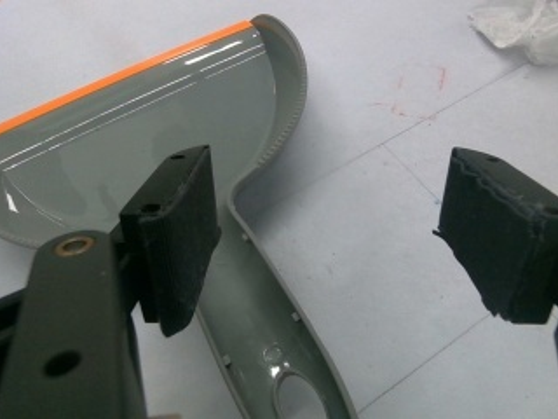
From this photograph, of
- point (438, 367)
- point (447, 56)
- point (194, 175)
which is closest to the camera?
point (194, 175)

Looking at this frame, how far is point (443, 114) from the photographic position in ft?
0.653

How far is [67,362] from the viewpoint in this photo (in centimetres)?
5.5

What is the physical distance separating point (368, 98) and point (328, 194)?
69mm

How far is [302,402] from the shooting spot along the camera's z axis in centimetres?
13.7

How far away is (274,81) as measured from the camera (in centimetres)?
22.7

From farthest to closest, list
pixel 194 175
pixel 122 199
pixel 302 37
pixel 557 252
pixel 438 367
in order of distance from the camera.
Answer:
pixel 302 37 → pixel 122 199 → pixel 438 367 → pixel 194 175 → pixel 557 252

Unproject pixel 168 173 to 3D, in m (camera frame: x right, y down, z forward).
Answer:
(-0.027, -0.009, 0.095)

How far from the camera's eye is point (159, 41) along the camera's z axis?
0.264 m

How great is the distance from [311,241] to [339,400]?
78 mm

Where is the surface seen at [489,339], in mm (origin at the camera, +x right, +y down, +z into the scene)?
(80, 50, 139)

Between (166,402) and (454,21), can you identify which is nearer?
(166,402)

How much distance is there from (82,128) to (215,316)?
160mm

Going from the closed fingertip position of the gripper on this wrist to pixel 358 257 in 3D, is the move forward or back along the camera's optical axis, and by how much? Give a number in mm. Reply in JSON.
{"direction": "forward", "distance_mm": 57}

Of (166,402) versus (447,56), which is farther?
(447,56)

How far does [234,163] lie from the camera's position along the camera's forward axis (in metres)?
0.200

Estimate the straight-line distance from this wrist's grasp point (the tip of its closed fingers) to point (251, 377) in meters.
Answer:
0.061

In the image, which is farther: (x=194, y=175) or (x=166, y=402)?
(x=166, y=402)

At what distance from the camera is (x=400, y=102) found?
20.8cm

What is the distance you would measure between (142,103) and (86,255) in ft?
0.592

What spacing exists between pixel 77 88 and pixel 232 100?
0.348ft

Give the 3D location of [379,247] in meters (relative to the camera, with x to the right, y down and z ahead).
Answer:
(0.045, 0.017, 0.165)

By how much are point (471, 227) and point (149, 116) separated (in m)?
0.193

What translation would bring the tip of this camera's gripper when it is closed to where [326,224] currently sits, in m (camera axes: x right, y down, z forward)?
(0.010, 0.011, 0.068)

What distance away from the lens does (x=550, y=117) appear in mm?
187

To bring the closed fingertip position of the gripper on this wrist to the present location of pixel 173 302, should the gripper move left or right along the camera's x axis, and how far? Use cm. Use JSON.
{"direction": "left", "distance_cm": 3.6}

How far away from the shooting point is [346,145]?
0.197m
